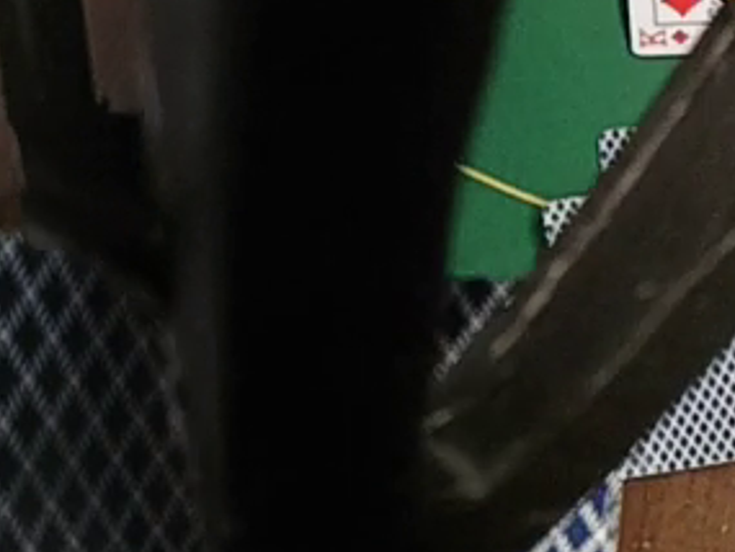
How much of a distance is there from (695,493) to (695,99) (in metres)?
0.218

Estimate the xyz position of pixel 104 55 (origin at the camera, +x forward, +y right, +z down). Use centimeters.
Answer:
(35.8, -11.5, -9.6)

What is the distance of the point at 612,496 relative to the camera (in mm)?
72

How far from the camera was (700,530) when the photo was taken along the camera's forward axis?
23.3cm

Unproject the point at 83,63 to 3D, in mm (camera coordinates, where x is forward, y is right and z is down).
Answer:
(94, -33, -24)

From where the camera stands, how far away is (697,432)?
0.769 feet

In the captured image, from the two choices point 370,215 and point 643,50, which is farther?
point 643,50

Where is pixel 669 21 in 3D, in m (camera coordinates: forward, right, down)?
(0.260, 0.098, -0.081)

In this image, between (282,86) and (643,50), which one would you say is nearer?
(282,86)

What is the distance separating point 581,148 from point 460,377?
231 millimetres

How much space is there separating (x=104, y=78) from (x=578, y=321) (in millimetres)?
345

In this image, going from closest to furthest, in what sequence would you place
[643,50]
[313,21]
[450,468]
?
[313,21], [450,468], [643,50]

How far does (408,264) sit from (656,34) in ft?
0.842

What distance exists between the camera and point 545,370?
4.6 cm

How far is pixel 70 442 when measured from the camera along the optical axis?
0.211 ft

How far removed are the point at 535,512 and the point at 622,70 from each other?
0.793 feet

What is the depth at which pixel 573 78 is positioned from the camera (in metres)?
0.271

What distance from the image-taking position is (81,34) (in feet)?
0.305

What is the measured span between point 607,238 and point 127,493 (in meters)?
0.042

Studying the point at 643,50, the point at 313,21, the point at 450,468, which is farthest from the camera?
the point at 643,50

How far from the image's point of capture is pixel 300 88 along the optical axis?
27mm

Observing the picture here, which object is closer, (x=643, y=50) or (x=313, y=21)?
(x=313, y=21)

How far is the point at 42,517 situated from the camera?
6.4 cm
